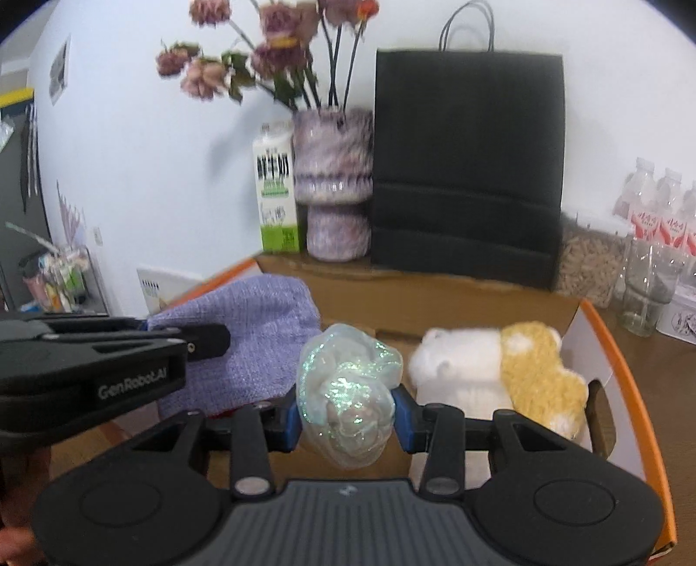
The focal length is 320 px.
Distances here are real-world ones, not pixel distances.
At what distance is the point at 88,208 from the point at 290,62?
1.39 meters

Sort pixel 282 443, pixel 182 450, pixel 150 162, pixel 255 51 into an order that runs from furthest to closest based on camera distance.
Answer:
pixel 150 162, pixel 255 51, pixel 282 443, pixel 182 450

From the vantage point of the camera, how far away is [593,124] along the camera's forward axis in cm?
31.8

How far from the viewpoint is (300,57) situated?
311 mm

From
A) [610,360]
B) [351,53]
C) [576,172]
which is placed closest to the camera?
[610,360]

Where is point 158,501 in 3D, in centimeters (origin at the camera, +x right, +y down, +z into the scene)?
(-3.5, 3.5, 4.5)

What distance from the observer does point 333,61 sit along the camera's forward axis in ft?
1.08

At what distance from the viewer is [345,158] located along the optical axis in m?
0.42

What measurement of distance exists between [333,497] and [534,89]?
1.396 ft

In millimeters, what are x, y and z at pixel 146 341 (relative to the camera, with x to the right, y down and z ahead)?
(-69, 9, 94)

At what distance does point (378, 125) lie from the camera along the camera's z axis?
1.244 feet

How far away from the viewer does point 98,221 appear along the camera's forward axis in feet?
3.52

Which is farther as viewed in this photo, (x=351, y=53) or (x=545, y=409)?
(x=351, y=53)

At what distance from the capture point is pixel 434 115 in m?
0.34

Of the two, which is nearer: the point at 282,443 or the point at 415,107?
the point at 282,443

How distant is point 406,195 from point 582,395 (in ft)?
1.09

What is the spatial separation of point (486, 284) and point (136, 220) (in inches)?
44.49

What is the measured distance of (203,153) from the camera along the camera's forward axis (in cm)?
66.8

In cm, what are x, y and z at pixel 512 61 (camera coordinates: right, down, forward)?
(19.5, -30.3, 26.1)

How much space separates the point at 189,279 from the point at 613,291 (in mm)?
1023

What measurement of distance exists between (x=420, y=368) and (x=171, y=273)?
3.172ft

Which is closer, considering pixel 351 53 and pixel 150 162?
pixel 351 53

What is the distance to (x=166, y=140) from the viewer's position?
2.291 feet
